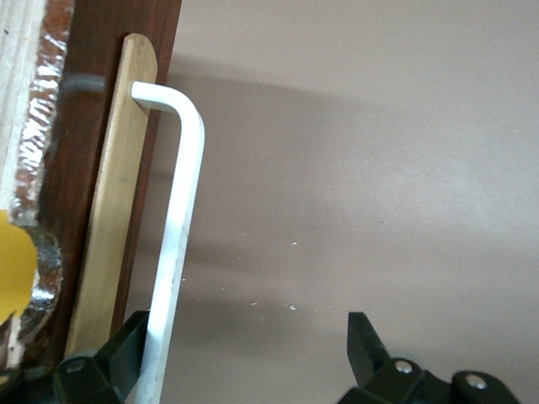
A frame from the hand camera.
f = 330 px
Straight-line range from the fingertips to the handle located at (181, 211): 7.3 cm.
From the hand's current position, the yellow block located at (13, 269) is to the left.
From the viewpoint of this photo, the yellow block located at (13, 269) is 12.6 cm away.
